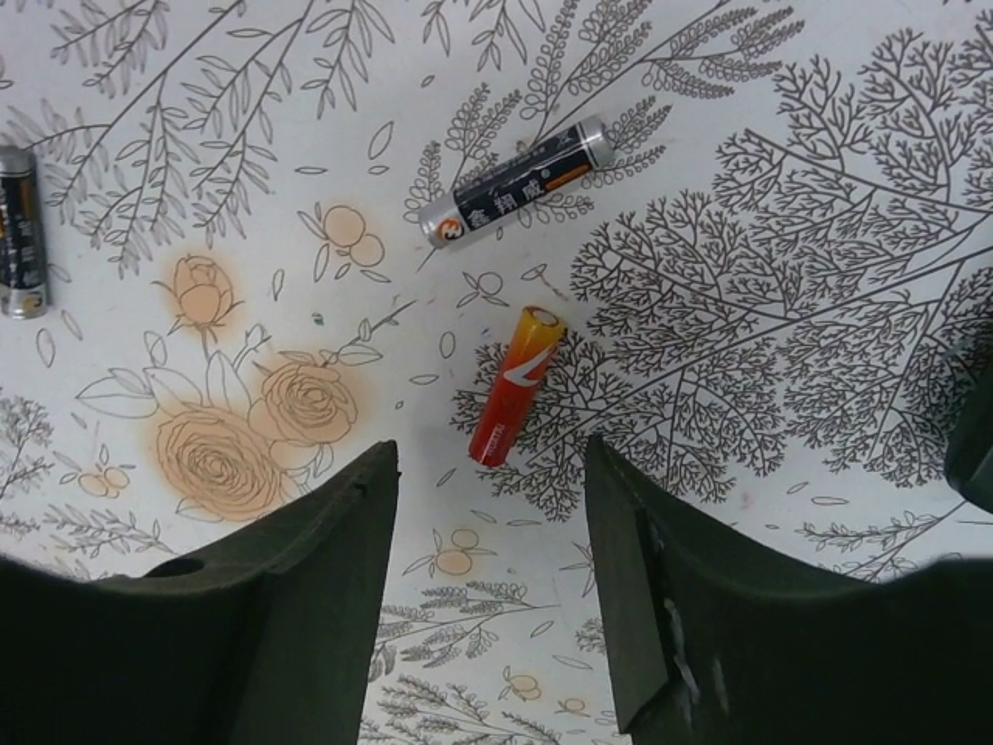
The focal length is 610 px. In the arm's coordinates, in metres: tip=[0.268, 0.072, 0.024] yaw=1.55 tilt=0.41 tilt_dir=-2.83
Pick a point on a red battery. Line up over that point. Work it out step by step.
Red battery: at (539, 332)
Spot straight below the gripper: (494, 445)
Offset right in the image ≈ 0.010 m
Offset up in the image ≈ 0.032 m
Image right, in the arm's axes = (cos(yaw), sin(yaw)) = (cos(1.55), sin(1.55)) = (0.021, 1.000)
Image up, in the arm's axes = (-sin(yaw), cos(yaw)) = (-1.000, 0.021)
Move = offset right · image right + offset up · image up = 0.010 · (0.021, 1.000) + 0.032 · (-1.000, 0.021) = (-0.032, 0.011) m
Goal = tip + move = (0.268, 0.072) + (-0.032, 0.011) = (0.236, 0.083) m
Length of the move = √((-0.032)² + 0.011²) = 0.034 m
Lined up already (within 0.02 m)? 0.034 ≥ 0.02, so no
